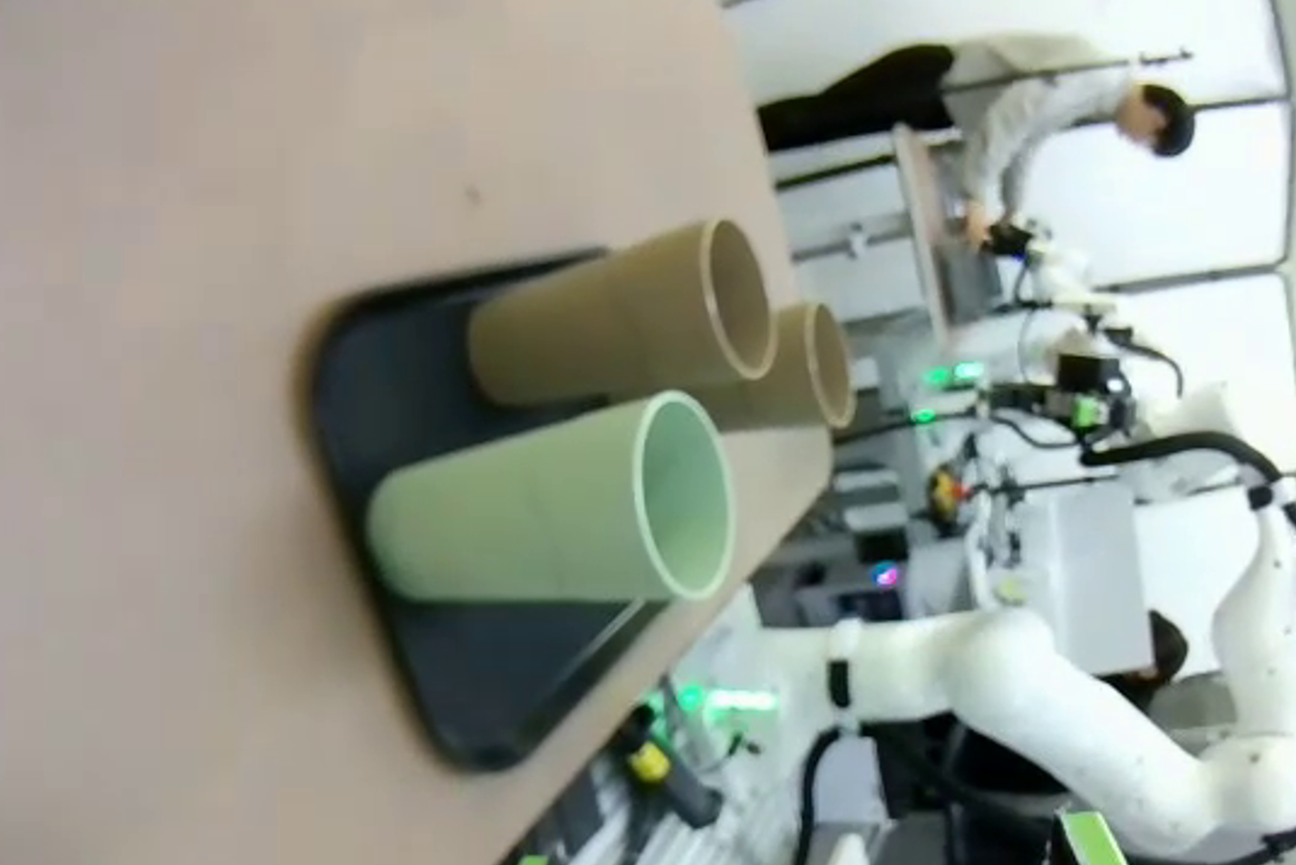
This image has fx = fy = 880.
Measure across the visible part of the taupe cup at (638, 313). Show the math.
Physical span ≈ 16.7 cm
Edges: (469, 337), (767, 295)
Apparent span = √((767 - 469)² + (337 - 295)²) = 301 px
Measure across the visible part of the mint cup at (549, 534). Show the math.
Physical span ≈ 7.2 cm
Edges: (548, 426), (550, 598)
Apparent span = √((550 - 548)² + (598 - 426)²) = 172 px
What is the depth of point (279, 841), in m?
0.331
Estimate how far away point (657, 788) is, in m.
0.854
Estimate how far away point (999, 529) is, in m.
2.751
